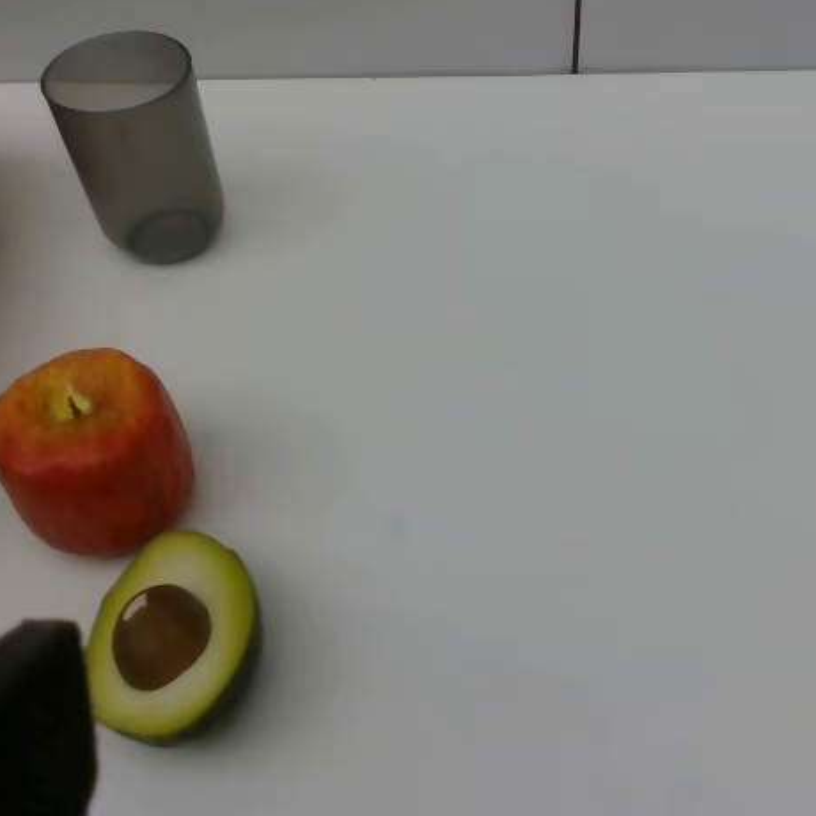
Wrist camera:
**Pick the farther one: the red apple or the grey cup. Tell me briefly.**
The grey cup.

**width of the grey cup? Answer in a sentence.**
It measures about 6.7cm.

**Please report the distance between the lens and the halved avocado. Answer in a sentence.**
I'd say 36.9cm.

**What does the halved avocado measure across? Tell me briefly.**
Probably around 6.2cm.

